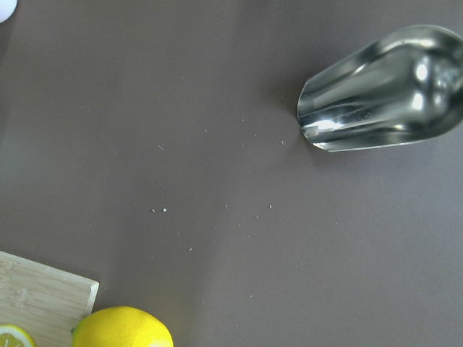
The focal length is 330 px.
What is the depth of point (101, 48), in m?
0.335
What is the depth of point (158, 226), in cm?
33.1
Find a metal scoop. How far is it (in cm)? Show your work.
Location: (384, 90)
Endpoints: (375, 41), (387, 146)
Size in the image = √((387 − 375)² + (146 − 41)²) = 106 px
True size ≈ 9.4 cm
Depth = focal length × true size ÷ size in the image = 330 × 9.4 ÷ 106 = 29.3 cm
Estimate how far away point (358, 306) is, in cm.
32.5
